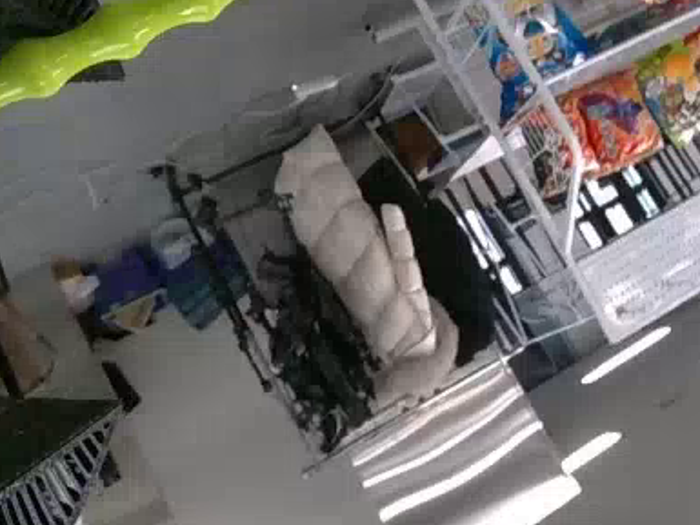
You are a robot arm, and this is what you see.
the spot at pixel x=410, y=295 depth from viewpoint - 333 centimeters.
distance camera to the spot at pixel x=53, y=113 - 247 centimeters.
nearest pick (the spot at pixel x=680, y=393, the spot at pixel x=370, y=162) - The spot at pixel x=370, y=162.
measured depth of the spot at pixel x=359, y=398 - 326 centimeters.
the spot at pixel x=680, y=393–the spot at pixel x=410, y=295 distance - 341 centimeters.
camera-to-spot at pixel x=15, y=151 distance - 256 centimeters.
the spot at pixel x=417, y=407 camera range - 378 centimeters.
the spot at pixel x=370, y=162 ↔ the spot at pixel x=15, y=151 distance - 196 centimeters.
